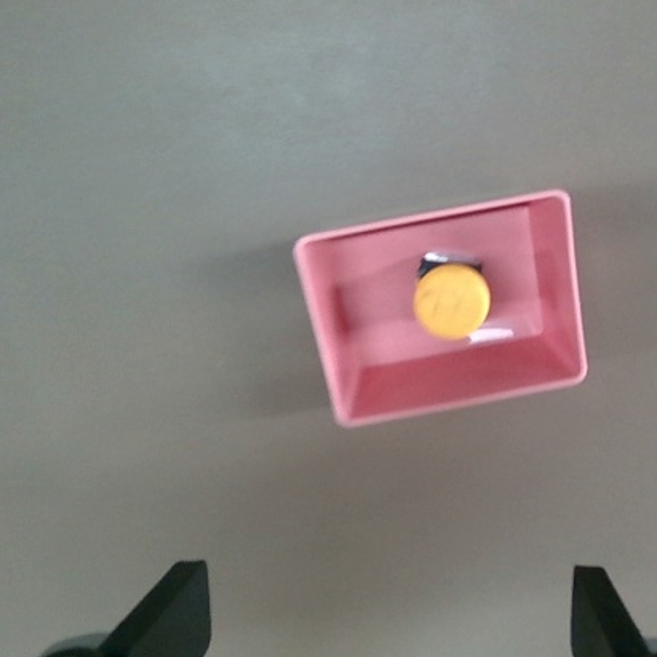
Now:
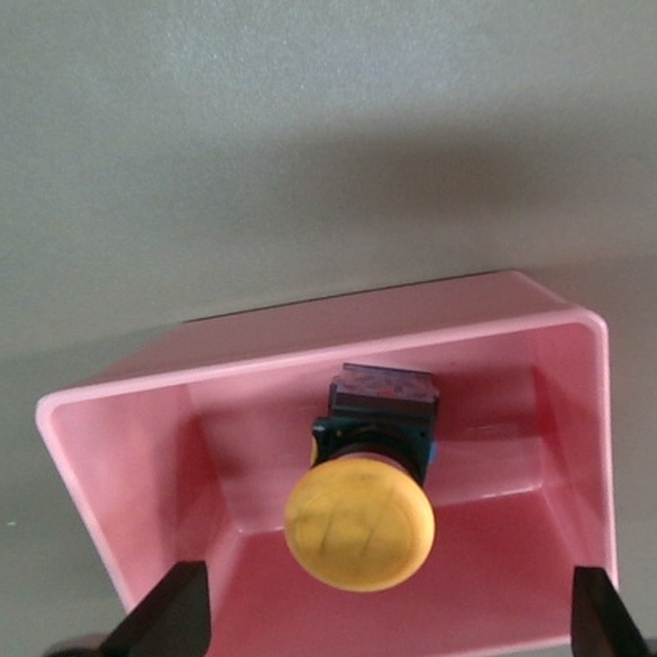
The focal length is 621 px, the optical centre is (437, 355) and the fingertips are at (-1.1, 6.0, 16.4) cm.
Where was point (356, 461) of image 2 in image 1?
[451, 264]
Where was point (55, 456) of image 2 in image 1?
[302, 275]
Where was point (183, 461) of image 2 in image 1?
[335, 311]
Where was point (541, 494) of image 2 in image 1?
[541, 336]
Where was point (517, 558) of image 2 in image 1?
[530, 359]
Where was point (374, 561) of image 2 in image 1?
[461, 316]
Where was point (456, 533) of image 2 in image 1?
[493, 353]
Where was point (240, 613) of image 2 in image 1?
[372, 391]
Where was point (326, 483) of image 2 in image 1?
[436, 275]
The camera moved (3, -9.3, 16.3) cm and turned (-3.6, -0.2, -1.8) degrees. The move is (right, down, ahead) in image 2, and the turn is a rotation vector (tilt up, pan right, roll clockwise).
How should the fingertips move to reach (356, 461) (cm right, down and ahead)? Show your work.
In image 1: (451, 264)
Lens distortion: small
Without the rotation = (451, 264) rotated by (3.6, 0.2, 1.8) degrees = (457, 224)
Parallax in y = 224 - 461 = -237 px
Pixels from centre = 224 - 355 = -131 px
Depth = (focal length × move down - pixels from centre × move ahead) / parallax = (621 × (-9.3) - (-131) × 16.3) / (-237) = (-5775.3 - (-2135.3)) / (-237) = -3640 / (-237) = 15.4 cm
Right of the camera = (x - centre x) × depth / focal length = (356 - 437) × 15.4 / 621 = -2.0 cm
Down from the camera = (y - centre y) × depth / focal length = (461 - 355) × 15.4 / 621 = 2.6 cm
Offset = (right, down, depth) - fingertips = (-2.0, 2.6, 15.4) - (-1.1, 6.0, 16.4) = (-0.9, -3.4, -1.0) cm
Between the fingers? no
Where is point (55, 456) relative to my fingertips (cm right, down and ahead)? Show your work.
In image 1: (302, 275)
Lens distortion: small
Without the rotation = (302, 275) rotated by (3.6, 0.2, 1.8) degrees = (306, 231)
Parallax in x = 306 - 55 = 251 px
Pixels from centre = 306 - 437 = -131 px
Depth = (focal length × move right - pixels from centre × move ahead) / parallax = (621 × 3 - (-131) × 16.3) / 251 = (1863 - (-2135.3)) / 251 = 3998.3 / 251 = 15.9 cm
Right of the camera = (x - centre x) × depth / focal length = (55 - 437) × 15.9 / 621 = -9.8 cm
Down from the camera = (y - centre y) × depth / focal length = (456 - 355) × 15.9 / 621 = 2.6 cm
Offset = (right, down, depth) - fingertips = (-9.8, 2.6, 15.9) - (-1.1, 6.0, 16.4) = (-8.7, -3.4, -0.5) cm
Between the fingers? no
